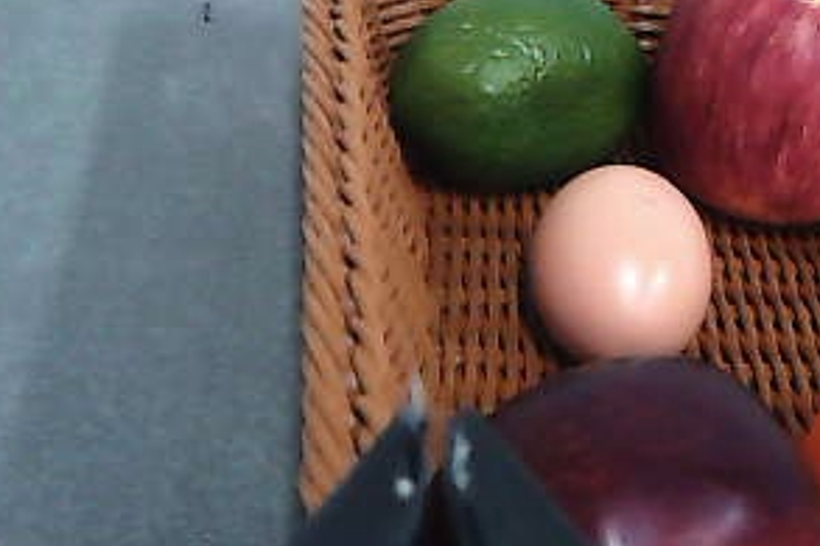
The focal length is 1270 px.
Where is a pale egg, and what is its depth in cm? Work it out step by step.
Location: (622, 264)
Edge pixels: (527, 263), (712, 263)
Size in pixels = 712 - 527 = 185 px
Physical size ≈ 4.4 cm
Depth = focal length × physical size / size in pixels = 1270 × 4.4 / 185 = 30.2 cm
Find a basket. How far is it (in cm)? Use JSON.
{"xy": [359, 236], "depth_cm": 25.1}
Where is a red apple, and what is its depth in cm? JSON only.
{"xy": [782, 91], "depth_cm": 33.8}
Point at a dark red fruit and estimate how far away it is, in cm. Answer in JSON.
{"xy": [692, 511], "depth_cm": 19.8}
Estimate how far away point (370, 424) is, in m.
0.208
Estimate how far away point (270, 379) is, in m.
0.306
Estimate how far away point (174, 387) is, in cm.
30.0
